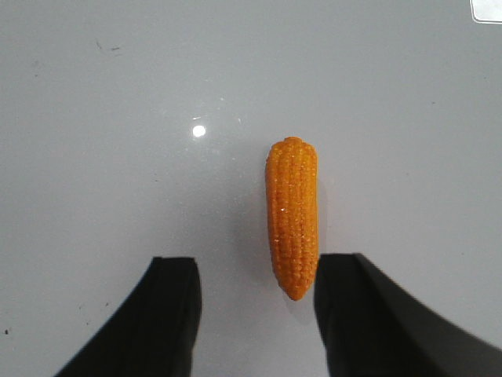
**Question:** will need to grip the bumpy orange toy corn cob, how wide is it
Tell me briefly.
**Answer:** 0.041 metres or so.

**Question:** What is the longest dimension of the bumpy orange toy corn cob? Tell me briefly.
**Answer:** around 0.137 metres

